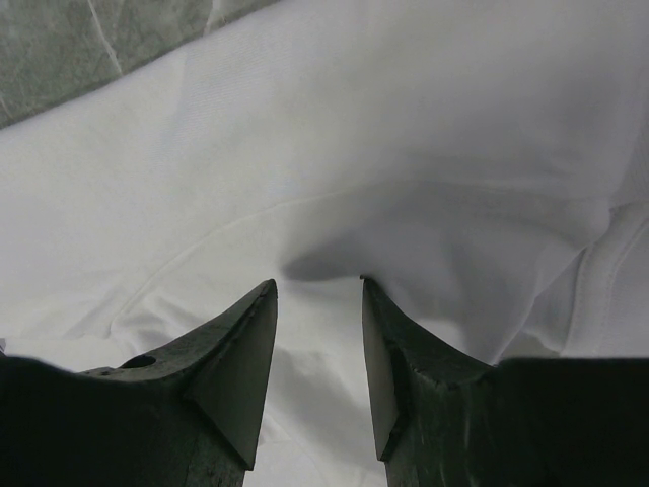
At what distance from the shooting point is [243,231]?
0.511ft

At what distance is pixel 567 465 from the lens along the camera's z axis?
0.094 ft

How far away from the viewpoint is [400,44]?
0.348 feet

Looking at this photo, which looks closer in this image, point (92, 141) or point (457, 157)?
point (457, 157)

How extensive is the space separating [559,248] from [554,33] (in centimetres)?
5.6

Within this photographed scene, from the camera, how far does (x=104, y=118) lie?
0.147 metres

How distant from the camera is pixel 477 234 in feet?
0.390

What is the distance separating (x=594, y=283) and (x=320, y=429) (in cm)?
14.7

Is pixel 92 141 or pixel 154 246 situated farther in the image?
pixel 154 246

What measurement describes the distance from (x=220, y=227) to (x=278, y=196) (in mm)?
33

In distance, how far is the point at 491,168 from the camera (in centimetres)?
10.8

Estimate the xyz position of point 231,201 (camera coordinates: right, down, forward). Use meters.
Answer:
(-0.038, -0.015, 0.150)

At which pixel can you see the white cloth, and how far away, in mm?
(335, 133), 120 mm

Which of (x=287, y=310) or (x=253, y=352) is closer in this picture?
(x=253, y=352)

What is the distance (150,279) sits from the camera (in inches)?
7.43

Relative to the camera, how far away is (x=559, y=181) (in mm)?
105

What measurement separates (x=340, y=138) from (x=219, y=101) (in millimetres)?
43

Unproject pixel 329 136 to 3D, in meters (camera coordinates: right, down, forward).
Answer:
(-0.001, -0.032, 0.121)
